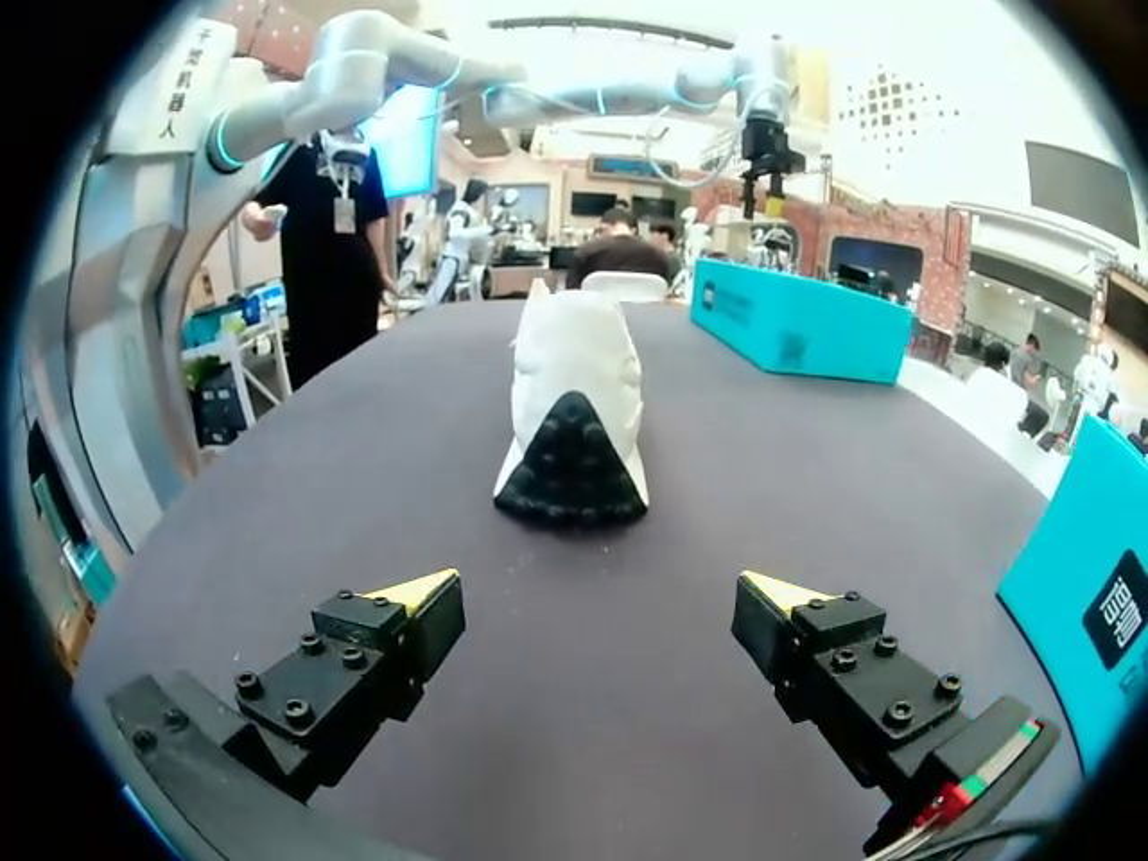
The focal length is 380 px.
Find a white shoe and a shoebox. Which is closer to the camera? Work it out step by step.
White shoe: at (571, 467), depth ≈ 18.8 cm
Shoebox: at (808, 327), depth ≈ 46.0 cm
Compare the depths: 18.8 < 46.0
Answer: white shoe
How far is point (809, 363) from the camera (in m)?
0.486
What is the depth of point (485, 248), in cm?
272.7
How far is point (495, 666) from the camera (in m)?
0.131
